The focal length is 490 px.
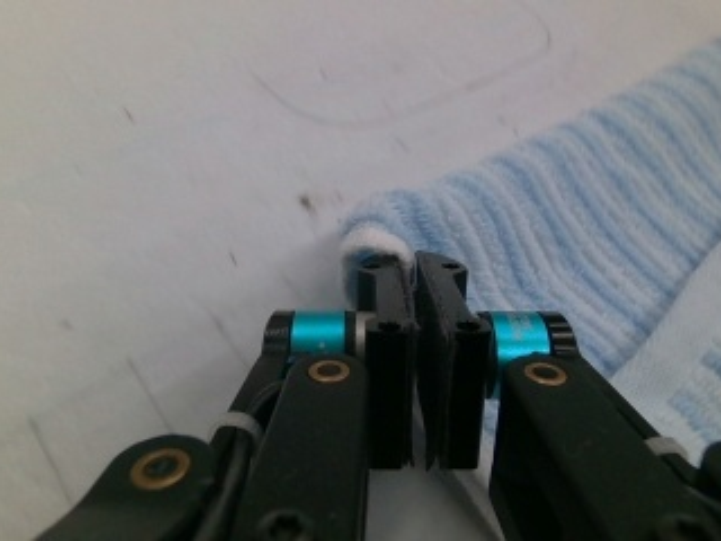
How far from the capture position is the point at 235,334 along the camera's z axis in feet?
0.366

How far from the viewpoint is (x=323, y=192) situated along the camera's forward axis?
140 millimetres

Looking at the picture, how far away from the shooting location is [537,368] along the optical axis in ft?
0.237

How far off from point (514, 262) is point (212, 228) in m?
0.079

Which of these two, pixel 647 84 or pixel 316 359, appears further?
pixel 647 84

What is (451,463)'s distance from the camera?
81 mm

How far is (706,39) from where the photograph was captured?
10.16 inches

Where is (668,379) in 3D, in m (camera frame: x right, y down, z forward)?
(0.071, 0.025, 0.113)

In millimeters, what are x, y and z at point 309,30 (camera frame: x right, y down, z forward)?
(-19, -90, 182)

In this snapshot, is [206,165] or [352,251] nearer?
[352,251]

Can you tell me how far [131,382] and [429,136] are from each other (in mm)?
117

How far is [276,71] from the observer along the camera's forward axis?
16.5 centimetres

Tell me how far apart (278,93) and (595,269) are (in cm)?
11.2

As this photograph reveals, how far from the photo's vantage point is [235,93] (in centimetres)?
15.5

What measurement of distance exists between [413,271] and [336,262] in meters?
0.027

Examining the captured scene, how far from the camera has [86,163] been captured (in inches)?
5.03

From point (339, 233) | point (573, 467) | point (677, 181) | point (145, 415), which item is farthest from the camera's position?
point (677, 181)
